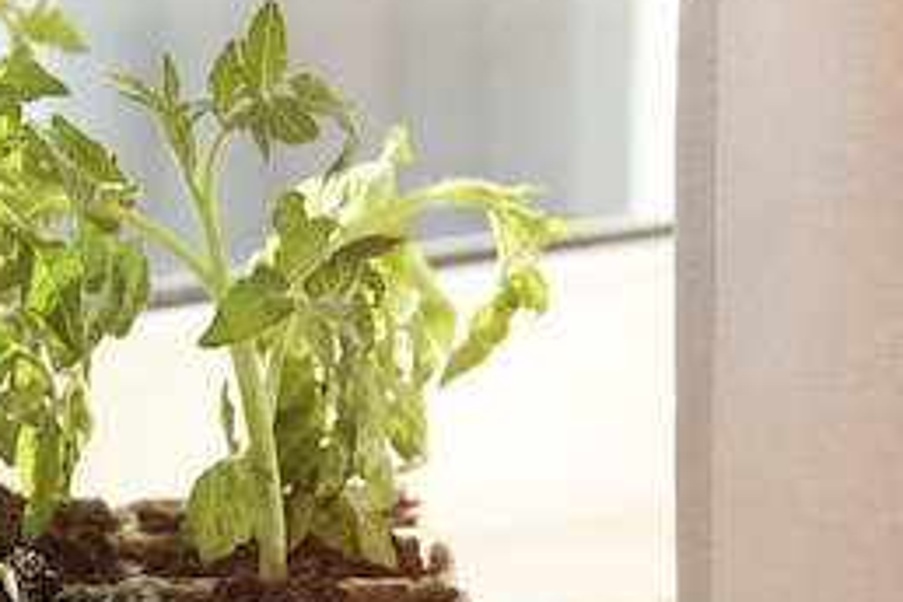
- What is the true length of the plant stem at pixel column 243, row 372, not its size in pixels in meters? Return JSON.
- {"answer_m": 0.1}
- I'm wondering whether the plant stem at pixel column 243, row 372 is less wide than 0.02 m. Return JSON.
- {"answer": true}
